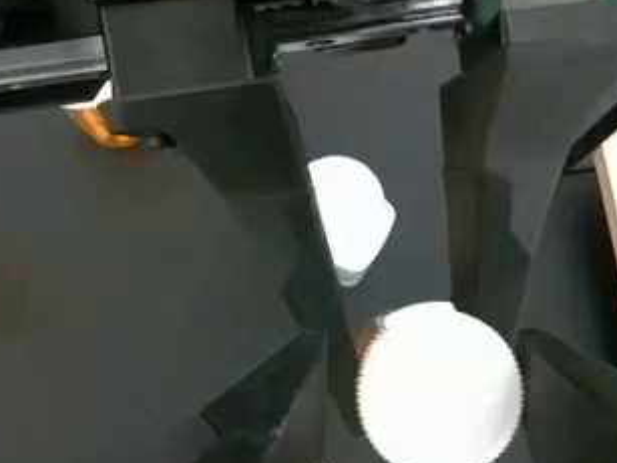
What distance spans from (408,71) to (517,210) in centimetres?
26.9

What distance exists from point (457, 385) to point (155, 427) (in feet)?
0.854

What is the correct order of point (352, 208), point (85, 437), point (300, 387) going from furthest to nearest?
1. point (85, 437)
2. point (352, 208)
3. point (300, 387)

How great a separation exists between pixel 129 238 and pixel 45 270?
0.149 feet

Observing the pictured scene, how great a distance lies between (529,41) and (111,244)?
286 millimetres

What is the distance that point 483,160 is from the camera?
4.48 inches

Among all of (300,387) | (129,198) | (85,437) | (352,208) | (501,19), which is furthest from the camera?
(129,198)

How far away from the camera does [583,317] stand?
0.338 meters

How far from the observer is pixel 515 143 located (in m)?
0.112

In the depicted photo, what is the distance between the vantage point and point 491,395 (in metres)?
0.099

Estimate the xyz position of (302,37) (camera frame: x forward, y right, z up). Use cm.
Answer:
(12.4, -0.1, 3.6)

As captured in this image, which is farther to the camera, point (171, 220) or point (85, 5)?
point (171, 220)

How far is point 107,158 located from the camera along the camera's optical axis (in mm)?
360

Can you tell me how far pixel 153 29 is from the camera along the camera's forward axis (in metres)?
0.108

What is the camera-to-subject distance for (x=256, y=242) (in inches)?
4.74

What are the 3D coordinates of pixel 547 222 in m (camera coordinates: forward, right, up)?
(0.350, 0.132, 0.005)

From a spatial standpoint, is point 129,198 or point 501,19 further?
point 129,198

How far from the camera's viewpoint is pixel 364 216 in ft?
0.873

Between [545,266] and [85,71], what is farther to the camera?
[545,266]

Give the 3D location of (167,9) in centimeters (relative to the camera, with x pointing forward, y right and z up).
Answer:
(10.8, -2.2, 3.6)

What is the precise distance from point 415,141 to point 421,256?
0.213 ft

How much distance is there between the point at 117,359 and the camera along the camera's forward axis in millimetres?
336

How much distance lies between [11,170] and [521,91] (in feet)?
1.045
